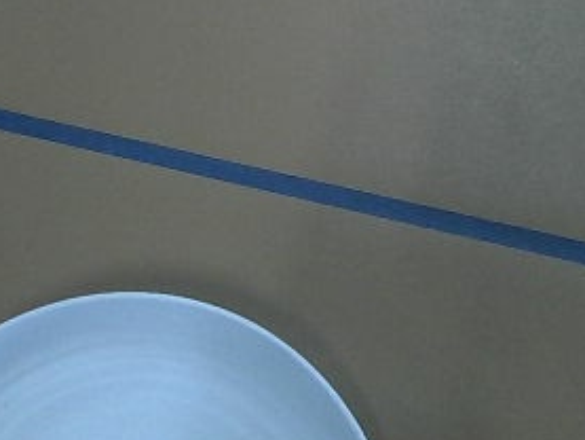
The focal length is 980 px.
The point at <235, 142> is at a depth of 0.463 meters.
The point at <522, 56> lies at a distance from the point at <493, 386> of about 0.156 meters.
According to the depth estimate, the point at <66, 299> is 0.453 meters from the camera.
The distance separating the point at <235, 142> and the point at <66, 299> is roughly 0.105 meters.
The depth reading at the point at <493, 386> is 0.418 meters.
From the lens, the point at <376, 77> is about 0.462 meters away.
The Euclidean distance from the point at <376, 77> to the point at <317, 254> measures 0.091 meters.
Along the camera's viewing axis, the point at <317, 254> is 0.443 meters out.
